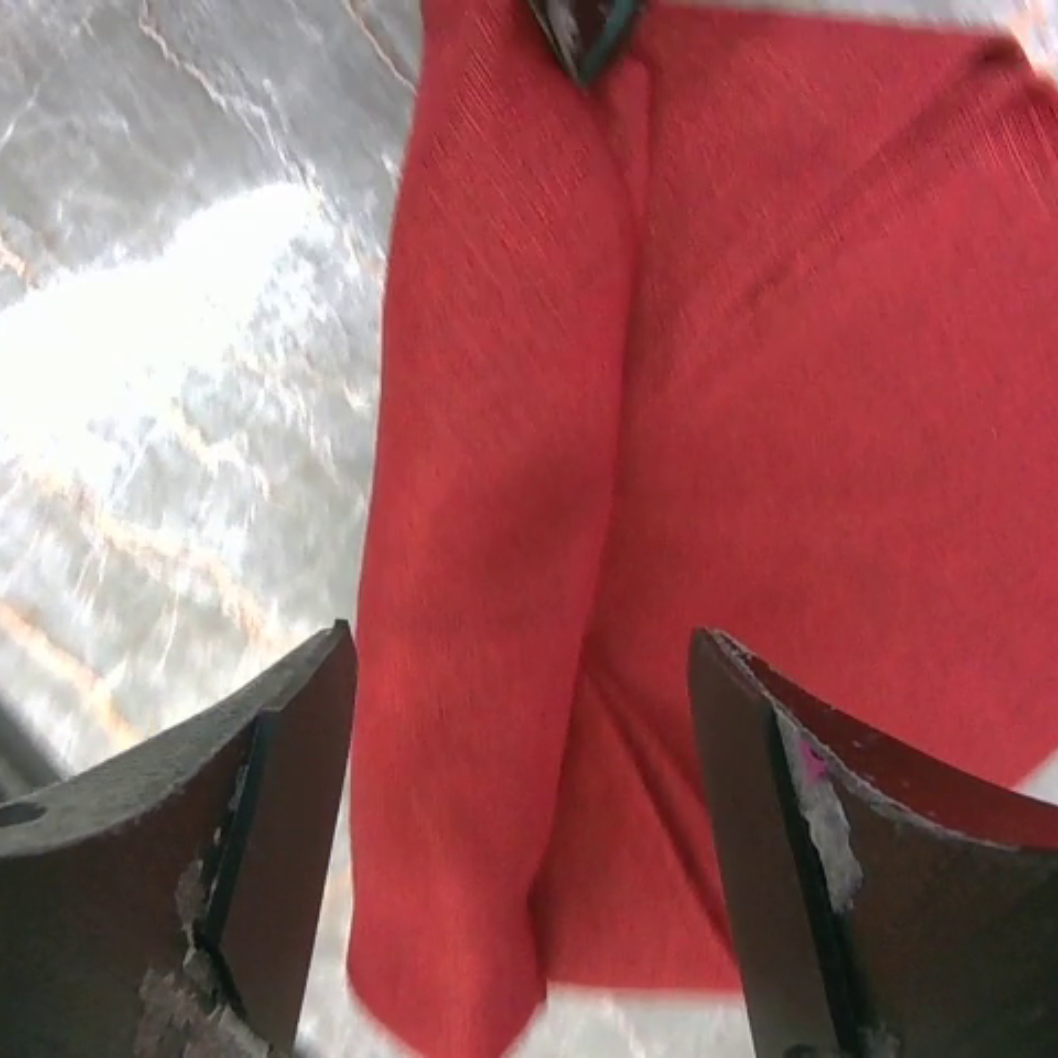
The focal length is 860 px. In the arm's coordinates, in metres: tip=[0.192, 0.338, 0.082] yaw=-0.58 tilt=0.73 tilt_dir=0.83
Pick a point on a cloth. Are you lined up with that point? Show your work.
Cloth: at (783, 342)
Where the gripper would land, going straight down: (496, 602)
Offset right in the picture ≈ 0.076 m
Offset up in the picture ≈ 0.057 m
Picture right, in the arm's axes = (cos(yaw), sin(yaw)) = (cos(-0.58), sin(-0.58)) = (0.836, -0.548)
Picture up, in the arm's axes = (-sin(yaw), cos(yaw)) = (0.548, 0.836)
Move = offset right × picture right + offset up × picture up = 0.076 × (0.836, -0.548) + 0.057 × (0.548, 0.836) = (0.095, 0.006) m
Goal = tip + move = (0.192, 0.338) + (0.095, 0.006) = (0.287, 0.344) m
Distance to move = √(0.095² + 0.006²) = 0.095 m
Lined up (within 0.02 m)? 0.095 ≥ 0.02, so no
